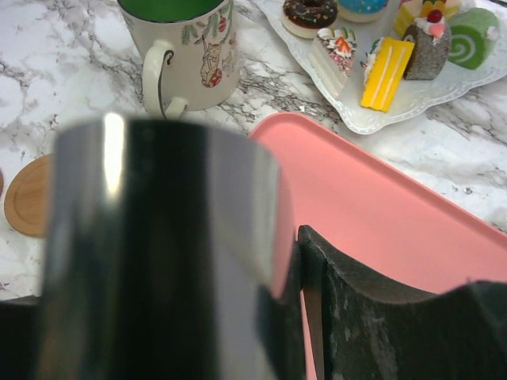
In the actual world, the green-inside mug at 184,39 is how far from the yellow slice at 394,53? I get 8.3 in.
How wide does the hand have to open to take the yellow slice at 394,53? 1.2 in, roughly.
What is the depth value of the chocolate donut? I'd say 14.1 in.
